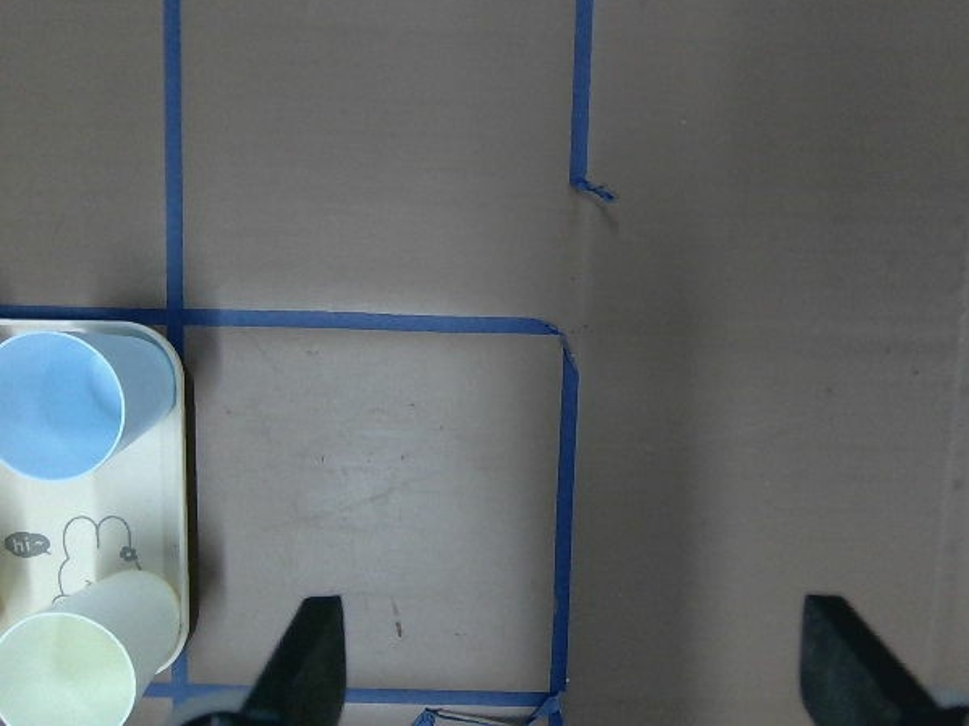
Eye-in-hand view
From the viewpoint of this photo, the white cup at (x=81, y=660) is 17.7 inches away.
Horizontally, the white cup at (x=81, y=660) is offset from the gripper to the left.
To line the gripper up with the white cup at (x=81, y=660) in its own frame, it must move 6.6 inches down.
